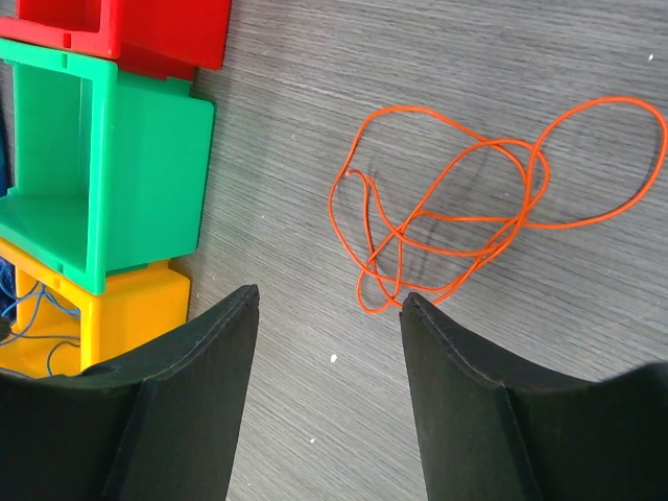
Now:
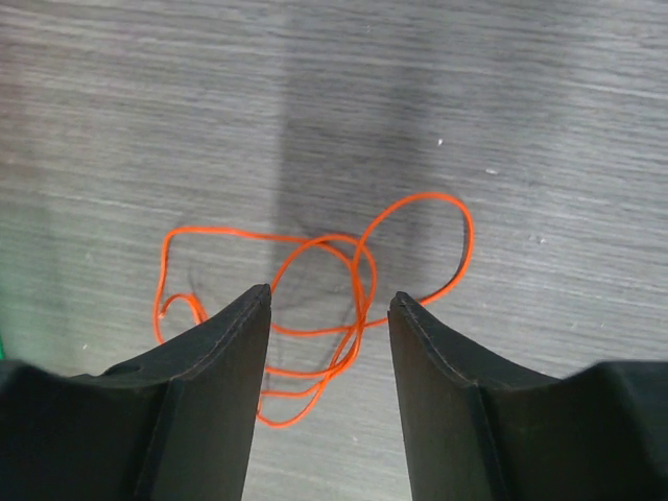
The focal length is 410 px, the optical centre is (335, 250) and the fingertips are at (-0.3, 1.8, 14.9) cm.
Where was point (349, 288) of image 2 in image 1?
[514, 196]
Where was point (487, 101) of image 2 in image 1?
out of view
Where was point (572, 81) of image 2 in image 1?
out of view
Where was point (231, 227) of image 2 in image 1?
[420, 122]
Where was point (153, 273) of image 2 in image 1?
[340, 158]
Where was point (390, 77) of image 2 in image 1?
out of view
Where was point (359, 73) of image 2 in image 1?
out of view
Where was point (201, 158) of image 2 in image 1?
[414, 59]
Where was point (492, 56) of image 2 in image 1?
out of view
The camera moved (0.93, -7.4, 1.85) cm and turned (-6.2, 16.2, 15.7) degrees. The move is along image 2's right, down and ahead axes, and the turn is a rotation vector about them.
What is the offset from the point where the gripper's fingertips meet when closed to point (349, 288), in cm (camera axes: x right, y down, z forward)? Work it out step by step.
In image 1: (514, 196)
Lens distortion: small
Corrected for the turn = (514, 196) rotated by (6.2, -16.2, -15.7) degrees = (366, 127)
Disparity in y = 127 − 288 = -161 px
Pixels from centre = 127 − 250 = -123 px
Depth = (focal length × move down − pixels from centre × move ahead) ÷ disparity = (410 × (-7.4) − (-123) × 1.85) ÷ (-161) = (-3034 − (-227.55)) ÷ (-161) = -2806.45 ÷ (-161) = 17.4 cm
Right of the camera = (x − centre x) × depth ÷ focal length = (349 − 335) × 17.4 ÷ 410 = 0.6 cm
Down from the camera = (y − centre y) × depth ÷ focal length = (288 − 250) × 17.4 ÷ 410 = 1.6 cm
Offset = (right, down, depth) − fingertips = (0.6, 1.6, 17.4) − (-0.3, 1.8, 14.9) = (0.9, -0.2, 2.5) cm
Between the fingers? no
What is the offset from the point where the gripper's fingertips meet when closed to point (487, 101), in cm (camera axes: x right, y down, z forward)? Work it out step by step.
In image 1: out of view, so can't triangulate
Depth ≈ 14.1 cm
Right of the camera = (x − centre x) × depth ÷ focal length = (487 − 335) × 14.1 ÷ 410 = 5.2 cm
Down from the camera = (y − centre y) × depth ÷ focal length = (101 − 250) × 14.1 ÷ 410 = -5.1 cm
Offset = (right, down, depth) − fingertips = (5.2, -5.1, 14.1) − (-0.3, 1.8, 14.9) = (5.5, -6.9, -0.8) cm
Between the fingers? no
